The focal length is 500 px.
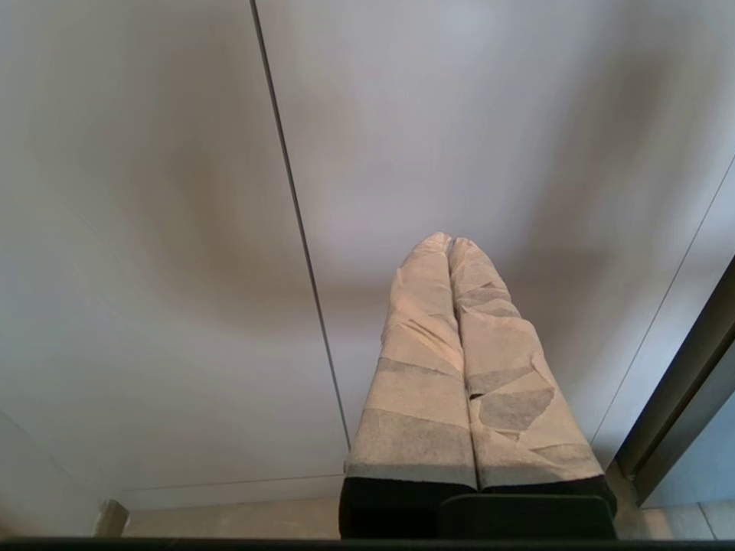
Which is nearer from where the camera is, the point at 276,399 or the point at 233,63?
the point at 233,63

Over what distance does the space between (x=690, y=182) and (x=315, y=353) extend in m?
0.507

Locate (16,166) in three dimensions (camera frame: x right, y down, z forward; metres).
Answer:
(-0.325, -0.101, 0.485)

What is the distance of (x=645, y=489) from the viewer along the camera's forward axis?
3.205 feet

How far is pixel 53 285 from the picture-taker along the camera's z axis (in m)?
0.595

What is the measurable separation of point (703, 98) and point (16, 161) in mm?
641

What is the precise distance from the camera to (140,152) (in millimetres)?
474

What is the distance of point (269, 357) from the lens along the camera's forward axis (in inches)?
27.83

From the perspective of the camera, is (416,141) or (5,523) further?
(5,523)

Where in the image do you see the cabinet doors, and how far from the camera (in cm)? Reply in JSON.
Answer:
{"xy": [143, 229], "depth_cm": 53.8}

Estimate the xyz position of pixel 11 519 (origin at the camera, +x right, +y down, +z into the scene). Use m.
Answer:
(-0.576, 0.396, 0.839)

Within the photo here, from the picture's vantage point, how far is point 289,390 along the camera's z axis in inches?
30.35

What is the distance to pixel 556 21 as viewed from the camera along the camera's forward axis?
1.295 ft

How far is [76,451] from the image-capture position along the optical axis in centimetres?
88.2

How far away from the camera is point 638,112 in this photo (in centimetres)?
45.1

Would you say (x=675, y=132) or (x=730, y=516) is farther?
(x=730, y=516)

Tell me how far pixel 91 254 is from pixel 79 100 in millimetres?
184

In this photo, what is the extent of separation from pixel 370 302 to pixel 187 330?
0.790 ft
